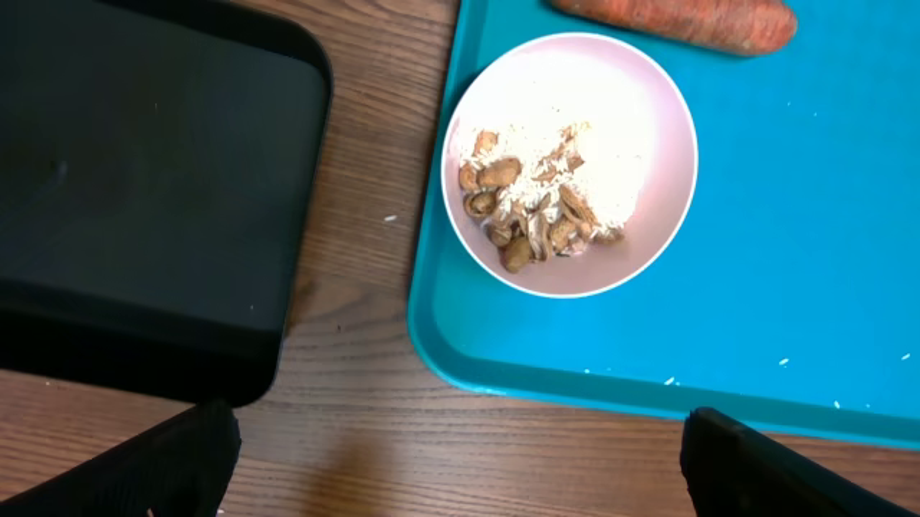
**Question:** Which image half, right or left, should the arm drop a lid in so it shares a side with the part of the black tray seen at (167, 92)?
**Answer:** left

**Question:** If the gripper needs to retreat from the carrot seen at (745, 28), does it go left or right from the camera's viewpoint?
**Answer:** left

**Question:** Would lifting the black tray seen at (167, 92) straight up in the picture leave it on the left side of the image?
**Answer:** yes

